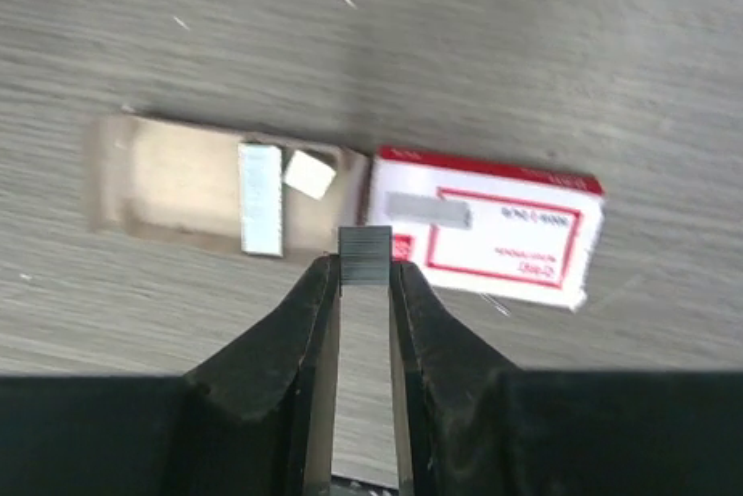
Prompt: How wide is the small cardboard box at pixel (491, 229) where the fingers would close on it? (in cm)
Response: 4.1 centimeters

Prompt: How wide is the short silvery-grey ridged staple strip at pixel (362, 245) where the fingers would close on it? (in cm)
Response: 1.2 centimeters

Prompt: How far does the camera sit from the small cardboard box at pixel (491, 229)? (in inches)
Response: 7.5 inches

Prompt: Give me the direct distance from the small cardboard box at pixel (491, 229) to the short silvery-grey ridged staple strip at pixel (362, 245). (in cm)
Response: 5.6 centimeters

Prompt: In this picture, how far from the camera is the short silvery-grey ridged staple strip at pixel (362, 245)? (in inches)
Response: 5.9 inches

